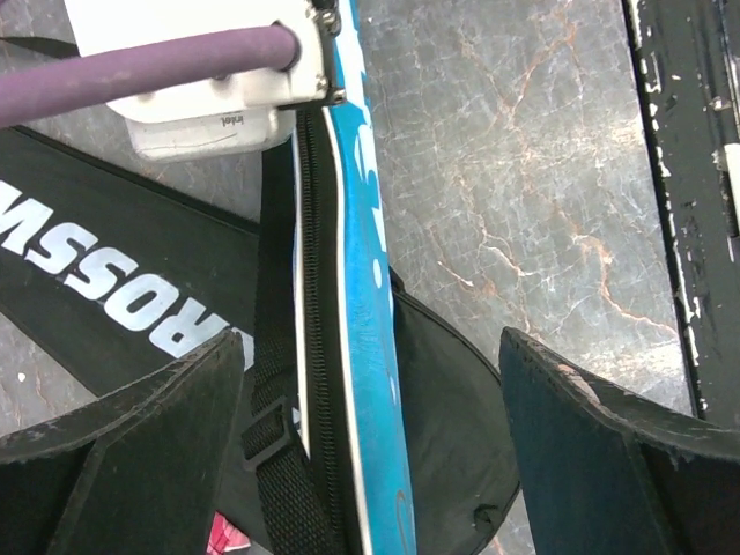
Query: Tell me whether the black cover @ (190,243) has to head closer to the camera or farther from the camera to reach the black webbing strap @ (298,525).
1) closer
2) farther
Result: 1
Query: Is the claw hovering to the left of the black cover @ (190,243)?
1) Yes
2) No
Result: 2
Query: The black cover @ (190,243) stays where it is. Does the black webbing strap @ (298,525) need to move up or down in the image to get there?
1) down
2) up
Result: 2
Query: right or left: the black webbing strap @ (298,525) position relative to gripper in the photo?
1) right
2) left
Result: 2
